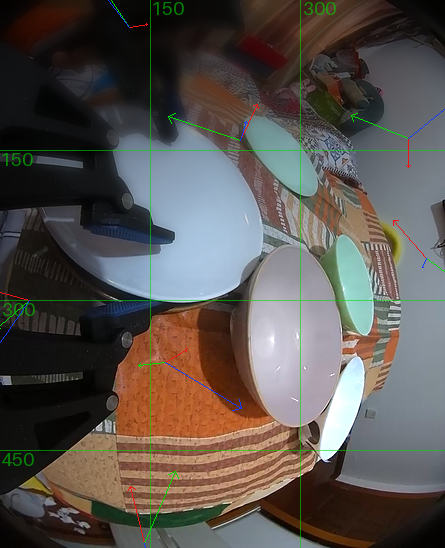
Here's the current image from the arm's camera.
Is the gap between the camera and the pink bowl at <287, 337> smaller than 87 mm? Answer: No.
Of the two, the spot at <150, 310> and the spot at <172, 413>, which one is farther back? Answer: The spot at <172, 413>.
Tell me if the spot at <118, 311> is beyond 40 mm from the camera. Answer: Yes.
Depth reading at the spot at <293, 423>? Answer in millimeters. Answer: 119 mm.
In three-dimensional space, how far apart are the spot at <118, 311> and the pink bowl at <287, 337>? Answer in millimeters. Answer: 180 mm.
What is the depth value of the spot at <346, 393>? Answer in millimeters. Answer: 230 mm.
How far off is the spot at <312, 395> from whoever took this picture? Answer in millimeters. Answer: 155 mm.
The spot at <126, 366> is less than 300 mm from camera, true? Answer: Yes.
